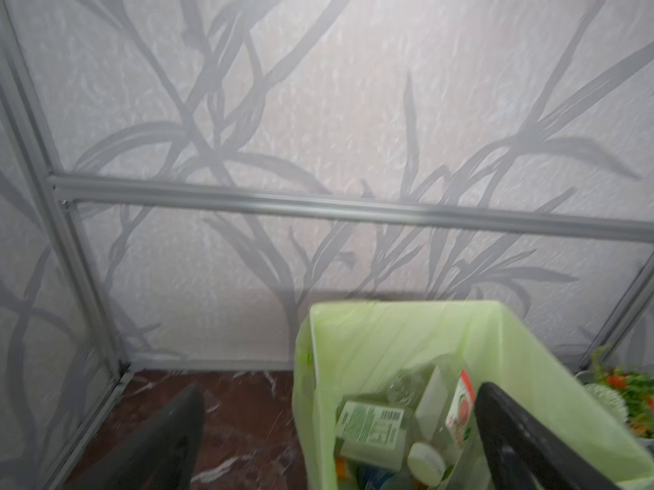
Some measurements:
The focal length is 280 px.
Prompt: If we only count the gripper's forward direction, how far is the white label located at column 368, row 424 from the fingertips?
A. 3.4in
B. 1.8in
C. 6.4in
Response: C

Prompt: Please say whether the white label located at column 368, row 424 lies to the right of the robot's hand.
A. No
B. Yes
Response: B

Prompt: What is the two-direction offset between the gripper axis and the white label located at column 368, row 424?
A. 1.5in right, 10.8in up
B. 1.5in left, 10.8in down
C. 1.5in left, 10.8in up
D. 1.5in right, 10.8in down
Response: D

